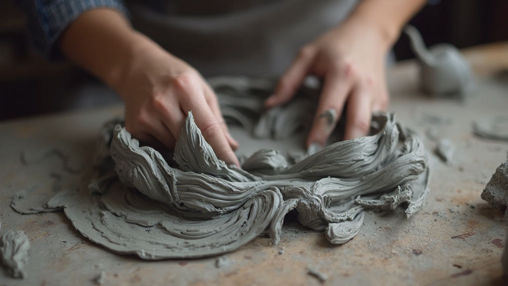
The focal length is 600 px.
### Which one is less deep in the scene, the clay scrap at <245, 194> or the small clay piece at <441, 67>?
The clay scrap

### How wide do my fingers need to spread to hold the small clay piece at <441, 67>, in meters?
0.076 m

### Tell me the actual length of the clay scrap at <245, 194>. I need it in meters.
0.384 m

